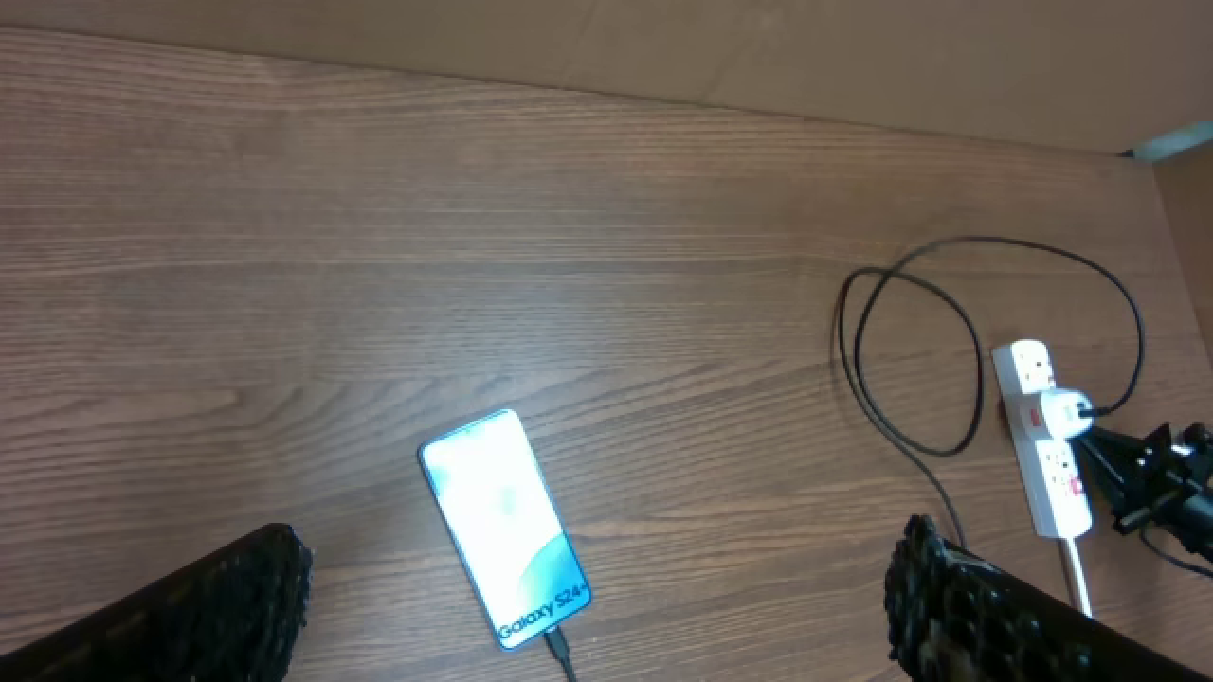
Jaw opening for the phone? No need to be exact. 74 mm
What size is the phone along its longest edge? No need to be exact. 157 mm
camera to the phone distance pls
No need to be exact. 449 mm
